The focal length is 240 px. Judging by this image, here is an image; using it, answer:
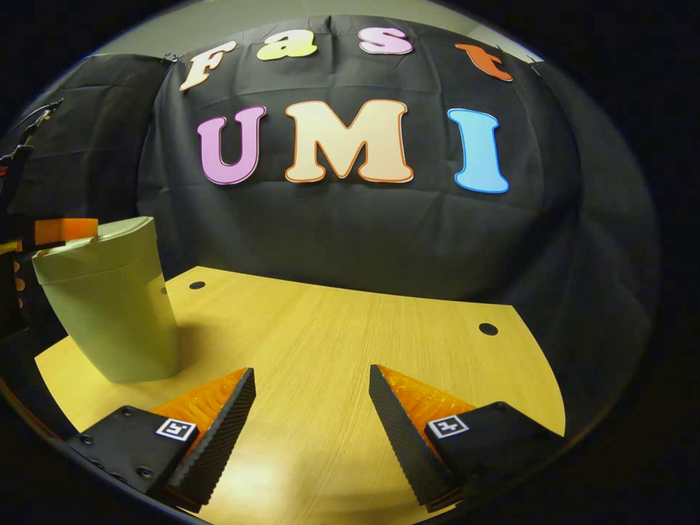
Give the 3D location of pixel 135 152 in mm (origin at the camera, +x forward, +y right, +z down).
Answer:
(569, -807, -549)

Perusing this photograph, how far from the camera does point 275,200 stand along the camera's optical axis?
0.66m

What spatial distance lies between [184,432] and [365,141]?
2.244ft

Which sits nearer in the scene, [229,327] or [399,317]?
[229,327]

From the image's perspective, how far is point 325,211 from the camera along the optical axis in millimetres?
648

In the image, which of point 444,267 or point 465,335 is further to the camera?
point 444,267

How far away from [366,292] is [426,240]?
0.767 feet

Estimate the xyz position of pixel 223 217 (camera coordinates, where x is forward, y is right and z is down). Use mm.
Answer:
(707, -409, -181)

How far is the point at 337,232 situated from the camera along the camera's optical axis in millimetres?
663

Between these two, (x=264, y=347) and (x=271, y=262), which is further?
(x=271, y=262)

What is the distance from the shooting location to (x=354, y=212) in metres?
0.64

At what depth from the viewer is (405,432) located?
0.07 m

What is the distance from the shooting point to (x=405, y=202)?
1.977 ft

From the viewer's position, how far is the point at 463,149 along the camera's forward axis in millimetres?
530

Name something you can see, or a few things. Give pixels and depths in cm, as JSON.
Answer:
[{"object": "garbage bin", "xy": [108, 306], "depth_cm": 18.3}]

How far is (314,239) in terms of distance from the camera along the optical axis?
2.234 feet

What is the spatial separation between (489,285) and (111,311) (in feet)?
2.81

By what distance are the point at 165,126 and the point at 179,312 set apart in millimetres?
829
